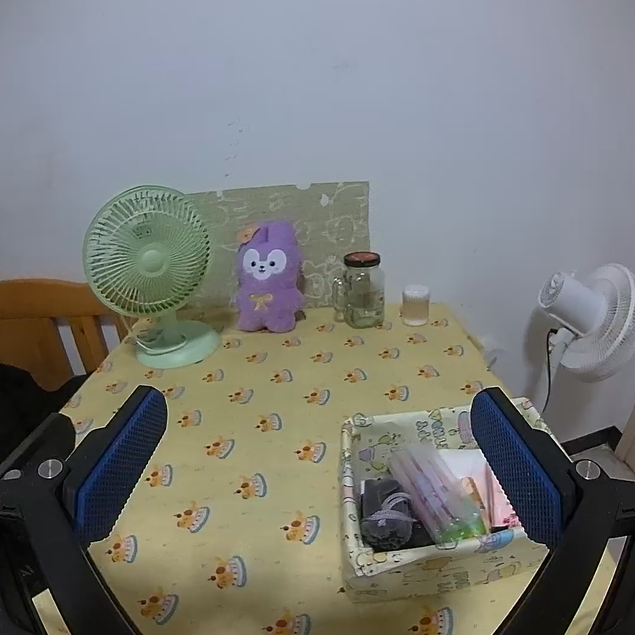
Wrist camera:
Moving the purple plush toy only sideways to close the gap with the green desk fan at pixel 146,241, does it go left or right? left
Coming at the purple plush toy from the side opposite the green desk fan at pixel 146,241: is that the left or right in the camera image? right
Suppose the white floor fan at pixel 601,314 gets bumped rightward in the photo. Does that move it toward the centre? no
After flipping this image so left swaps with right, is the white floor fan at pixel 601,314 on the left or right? left
